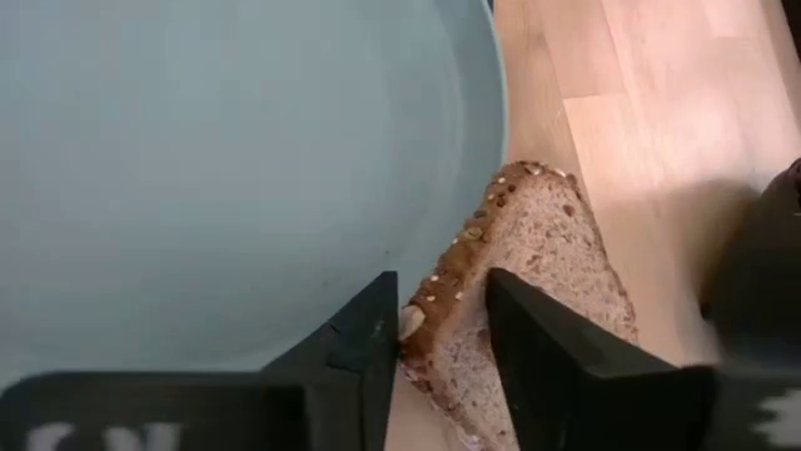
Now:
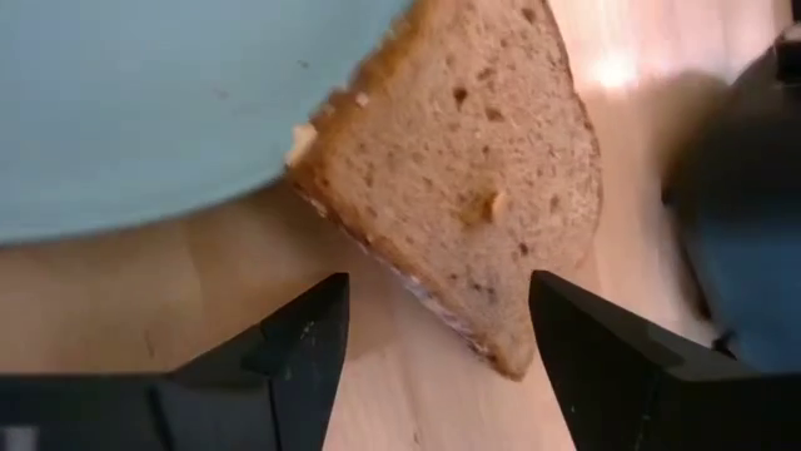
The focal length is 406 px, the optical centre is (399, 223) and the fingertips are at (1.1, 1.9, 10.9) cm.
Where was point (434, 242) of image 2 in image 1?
[489, 403]
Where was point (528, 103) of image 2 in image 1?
[567, 278]
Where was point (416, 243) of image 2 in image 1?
[477, 405]
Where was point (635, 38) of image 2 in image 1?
[655, 162]
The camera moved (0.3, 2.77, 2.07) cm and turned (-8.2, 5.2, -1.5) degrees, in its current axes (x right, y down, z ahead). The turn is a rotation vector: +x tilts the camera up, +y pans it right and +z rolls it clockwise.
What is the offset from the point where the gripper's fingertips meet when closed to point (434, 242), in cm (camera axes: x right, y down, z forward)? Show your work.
Match in image 1: (489, 403)
Lens distortion: small
Without the rotation = (489, 403) rotated by (8.2, -5.2, 1.5) degrees = (444, 337)
Disparity in y = 337 - 242 = 95 px
Pixels from centre = 337 - 223 = 114 px
Depth = (focal length × move down - pixels from centre × move ahead) / disparity = (406 × 2.77 - 114 × 2.07) / 95 = (1124.62 - 235.98) / 95 = 888.64 / 95 = 9.4 cm
Right of the camera = (x - centre x) × depth / focal length = (434 - 399) × 9.4 / 406 = 0.8 cm
Down from the camera = (y - centre y) × depth / focal length = (242 - 223) × 9.4 / 406 = 0.4 cm
Offset = (right, down, depth) - fingertips = (0.8, 0.4, 9.4) - (1.1, 1.9, 10.9) = (-0.3, -1.5, -1.5) cm
Would the fingertips close on that exact spot? no
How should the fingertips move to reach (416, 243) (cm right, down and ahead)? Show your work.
Match in image 1: (477, 405)
Lens distortion: small
Without the rotation = (477, 405) rotated by (8.2, -5.2, 1.5) degrees = (433, 339)
Disparity in y = 339 - 243 = 96 px
Pixels from centre = 339 - 223 = 116 px
Depth = (focal length × move down - pixels from centre × move ahead) / disparity = (406 × 2.77 - 116 × 2.07) / 96 = (1124.62 - 240.12) / 96 = 884.5 / 96 = 9.2 cm
Right of the camera = (x - centre x) × depth / focal length = (416 - 399) × 9.2 / 406 = 0.4 cm
Down from the camera = (y - centre y) × depth / focal length = (243 - 223) × 9.2 / 406 = 0.5 cm
Offset = (right, down, depth) - fingertips = (0.4, 0.5, 9.2) - (1.1, 1.9, 10.9) = (-0.7, -1.4, -1.7) cm
Would the fingertips close on that exact spot? no
